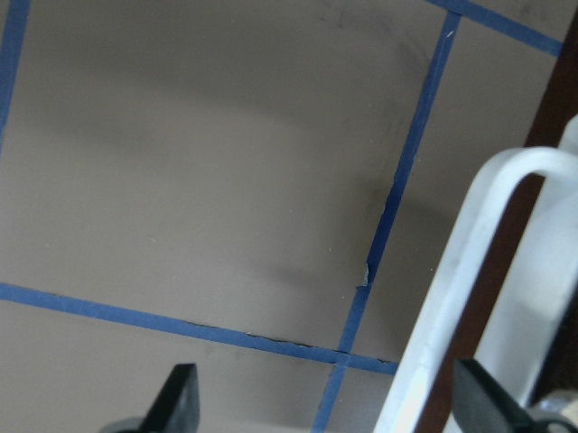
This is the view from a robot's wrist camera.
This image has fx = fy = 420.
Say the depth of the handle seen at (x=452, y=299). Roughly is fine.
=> Roughly 133 mm
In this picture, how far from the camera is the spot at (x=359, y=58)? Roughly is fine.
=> Roughly 259 mm
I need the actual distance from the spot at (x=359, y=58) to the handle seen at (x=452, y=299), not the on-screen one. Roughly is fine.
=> Roughly 177 mm
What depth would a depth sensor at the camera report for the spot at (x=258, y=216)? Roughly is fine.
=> Roughly 267 mm
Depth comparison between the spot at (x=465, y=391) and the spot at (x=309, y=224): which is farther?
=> The spot at (x=309, y=224)
